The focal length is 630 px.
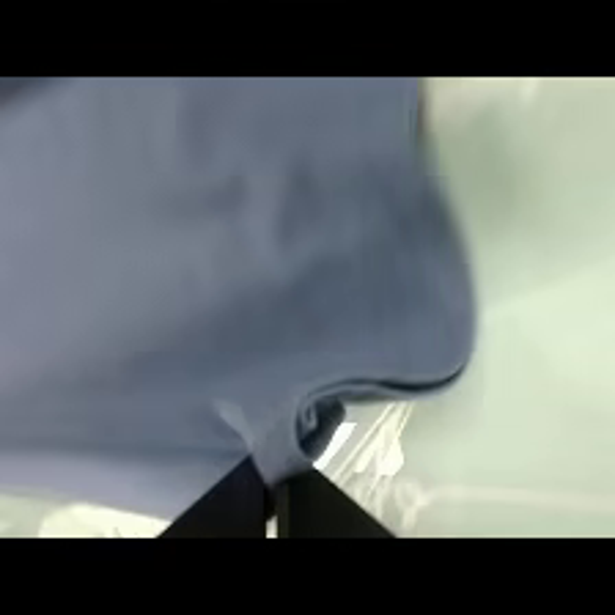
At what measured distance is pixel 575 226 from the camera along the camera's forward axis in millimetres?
163

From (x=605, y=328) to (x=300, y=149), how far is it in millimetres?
102

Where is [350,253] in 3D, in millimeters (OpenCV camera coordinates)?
(27, -29, 206)

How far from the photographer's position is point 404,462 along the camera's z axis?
23.8cm

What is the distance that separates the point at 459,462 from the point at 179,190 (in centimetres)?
13.9

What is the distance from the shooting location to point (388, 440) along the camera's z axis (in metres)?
0.24

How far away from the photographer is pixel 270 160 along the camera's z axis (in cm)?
20.2

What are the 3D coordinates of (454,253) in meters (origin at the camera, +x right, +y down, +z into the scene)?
(0.056, -0.026, 0.188)

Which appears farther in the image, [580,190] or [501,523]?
[501,523]

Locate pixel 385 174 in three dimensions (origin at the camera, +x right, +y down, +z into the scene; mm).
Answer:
(35, -50, 187)

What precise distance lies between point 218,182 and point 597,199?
0.381 feet

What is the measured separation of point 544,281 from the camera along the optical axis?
0.17 meters

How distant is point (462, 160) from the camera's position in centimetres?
17.3

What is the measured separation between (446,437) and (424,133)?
0.345ft

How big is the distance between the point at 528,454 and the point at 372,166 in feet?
0.35

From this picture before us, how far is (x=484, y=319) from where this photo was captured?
0.19 m

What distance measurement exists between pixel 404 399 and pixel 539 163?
9.4cm

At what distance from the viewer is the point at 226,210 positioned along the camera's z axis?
21.9 centimetres

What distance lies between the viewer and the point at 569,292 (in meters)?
0.17
